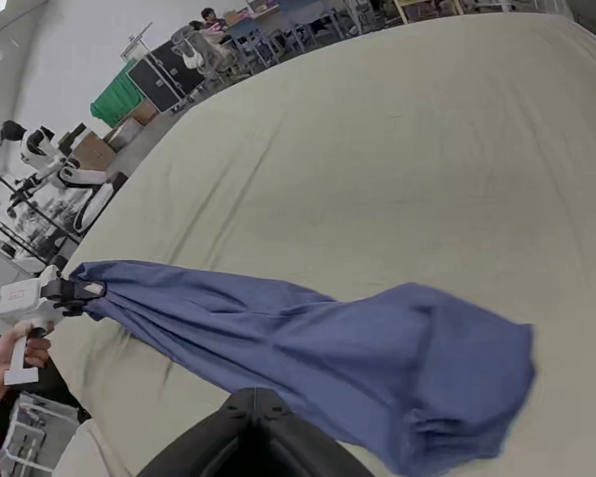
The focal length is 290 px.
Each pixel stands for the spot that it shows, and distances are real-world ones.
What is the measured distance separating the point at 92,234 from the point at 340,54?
1.232m

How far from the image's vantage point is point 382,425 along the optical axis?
211 millimetres

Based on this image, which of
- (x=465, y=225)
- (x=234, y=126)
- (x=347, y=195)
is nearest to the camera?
(x=465, y=225)

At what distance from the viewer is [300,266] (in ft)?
1.252

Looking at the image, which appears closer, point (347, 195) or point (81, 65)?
point (347, 195)

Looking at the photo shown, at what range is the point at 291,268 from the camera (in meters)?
0.387

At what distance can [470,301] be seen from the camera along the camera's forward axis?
25.3cm

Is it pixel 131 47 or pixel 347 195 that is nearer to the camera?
pixel 347 195

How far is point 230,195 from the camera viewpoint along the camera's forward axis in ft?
1.936

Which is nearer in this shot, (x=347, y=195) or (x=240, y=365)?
(x=240, y=365)

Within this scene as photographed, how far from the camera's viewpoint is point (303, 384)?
264mm

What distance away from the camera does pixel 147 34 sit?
5.612m

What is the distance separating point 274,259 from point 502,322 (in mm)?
298

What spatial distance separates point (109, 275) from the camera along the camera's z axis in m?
0.452

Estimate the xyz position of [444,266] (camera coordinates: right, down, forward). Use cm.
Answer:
(15.8, 2.6, 28.9)

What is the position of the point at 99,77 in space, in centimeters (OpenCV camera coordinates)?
(-597.8, -539.8, 689.0)

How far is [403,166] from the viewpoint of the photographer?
41.1 cm

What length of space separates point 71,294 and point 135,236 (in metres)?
0.352

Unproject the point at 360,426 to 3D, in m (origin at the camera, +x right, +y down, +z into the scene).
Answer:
(0.061, 0.162, 0.219)

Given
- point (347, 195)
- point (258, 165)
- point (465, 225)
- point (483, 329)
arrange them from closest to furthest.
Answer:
point (483, 329), point (465, 225), point (347, 195), point (258, 165)

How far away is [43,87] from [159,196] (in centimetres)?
1155.7

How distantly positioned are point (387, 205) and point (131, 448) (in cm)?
50.6

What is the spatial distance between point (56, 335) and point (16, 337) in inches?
17.74
